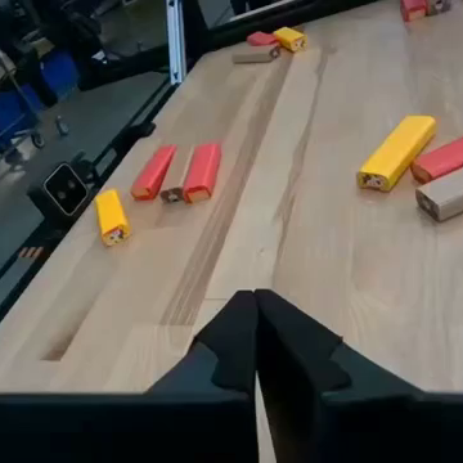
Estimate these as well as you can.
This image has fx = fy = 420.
Please say which way the yellow block located at <387, 162> must be moved horizontally for it to be centred in this photo. left
For grasp planning: is the width of the yellow block located at <387, 162> more than 5.5 cm? (Y/N) N
